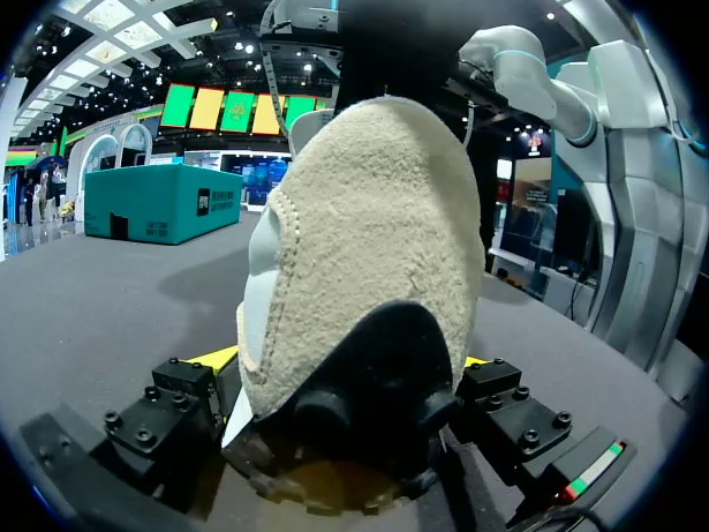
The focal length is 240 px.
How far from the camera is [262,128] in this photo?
16.081 ft

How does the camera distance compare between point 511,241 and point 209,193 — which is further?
point 511,241

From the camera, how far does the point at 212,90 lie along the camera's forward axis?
408.9cm

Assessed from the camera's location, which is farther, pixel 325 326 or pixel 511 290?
pixel 511 290

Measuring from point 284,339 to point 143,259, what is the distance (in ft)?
1.11

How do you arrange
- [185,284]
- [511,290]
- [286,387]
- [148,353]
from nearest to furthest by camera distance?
[286,387] < [148,353] < [185,284] < [511,290]

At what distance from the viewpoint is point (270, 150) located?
16.724ft

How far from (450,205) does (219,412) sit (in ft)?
0.35

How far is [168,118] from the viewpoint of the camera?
12.764 feet

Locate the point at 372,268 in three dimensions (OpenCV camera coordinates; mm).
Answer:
(4, 1, 56)

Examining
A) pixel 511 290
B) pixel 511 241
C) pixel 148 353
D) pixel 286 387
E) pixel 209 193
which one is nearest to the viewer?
pixel 286 387

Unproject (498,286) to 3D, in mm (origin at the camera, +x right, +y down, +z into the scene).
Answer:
(257, 38, 380)

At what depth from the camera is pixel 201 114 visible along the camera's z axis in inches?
166.66

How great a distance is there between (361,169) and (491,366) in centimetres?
8.3

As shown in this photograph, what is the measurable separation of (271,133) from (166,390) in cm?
620.6

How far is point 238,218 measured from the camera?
0.66 metres

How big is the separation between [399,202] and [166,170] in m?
0.42

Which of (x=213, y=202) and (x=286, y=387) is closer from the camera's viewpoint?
(x=286, y=387)

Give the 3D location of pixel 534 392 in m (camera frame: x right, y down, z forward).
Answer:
(0.126, 0.088, 0.118)

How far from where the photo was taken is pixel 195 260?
284mm

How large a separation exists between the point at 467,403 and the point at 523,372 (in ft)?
0.41

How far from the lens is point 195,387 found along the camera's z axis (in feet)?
0.20

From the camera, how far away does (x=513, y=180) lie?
4.24 meters
